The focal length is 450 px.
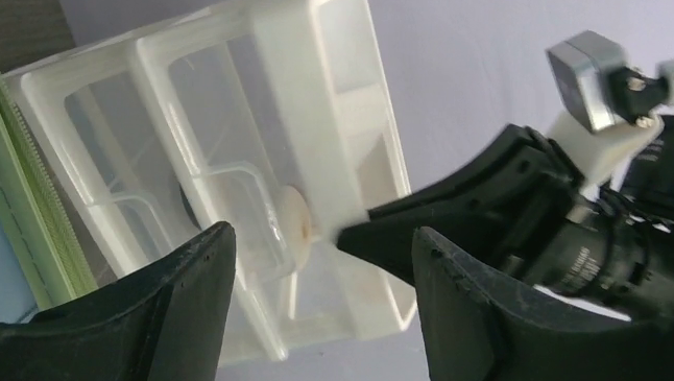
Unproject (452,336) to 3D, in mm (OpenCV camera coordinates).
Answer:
(25, 32, 100)

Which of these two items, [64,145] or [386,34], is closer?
[64,145]

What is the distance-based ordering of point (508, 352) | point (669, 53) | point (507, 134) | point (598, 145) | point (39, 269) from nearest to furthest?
point (508, 352) → point (39, 269) → point (598, 145) → point (507, 134) → point (669, 53)

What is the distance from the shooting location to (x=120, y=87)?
0.731 feet

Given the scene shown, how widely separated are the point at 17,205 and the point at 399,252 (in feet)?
0.618

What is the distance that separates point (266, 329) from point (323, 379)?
0.322 m

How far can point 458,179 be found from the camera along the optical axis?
268 millimetres

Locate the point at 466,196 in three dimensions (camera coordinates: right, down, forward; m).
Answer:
(0.072, 0.003, 0.253)

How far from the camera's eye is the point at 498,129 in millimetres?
461

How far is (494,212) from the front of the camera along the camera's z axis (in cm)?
24.5

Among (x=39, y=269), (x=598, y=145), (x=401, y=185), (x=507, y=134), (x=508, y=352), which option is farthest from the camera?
(x=401, y=185)

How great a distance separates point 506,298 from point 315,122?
17.1 centimetres

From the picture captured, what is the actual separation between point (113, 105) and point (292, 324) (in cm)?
18.7

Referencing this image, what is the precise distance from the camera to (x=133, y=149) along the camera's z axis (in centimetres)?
25.2

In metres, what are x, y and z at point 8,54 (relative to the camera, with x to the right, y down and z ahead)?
(-0.238, -0.098, 0.317)

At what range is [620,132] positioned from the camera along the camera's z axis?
0.228m

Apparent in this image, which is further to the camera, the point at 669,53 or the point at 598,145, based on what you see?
the point at 669,53

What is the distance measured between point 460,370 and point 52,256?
0.166m

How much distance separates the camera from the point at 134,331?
7.1 centimetres

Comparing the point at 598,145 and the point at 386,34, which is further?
the point at 386,34

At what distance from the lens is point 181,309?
0.093 meters

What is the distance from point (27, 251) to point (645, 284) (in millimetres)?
303

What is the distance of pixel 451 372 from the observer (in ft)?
0.333
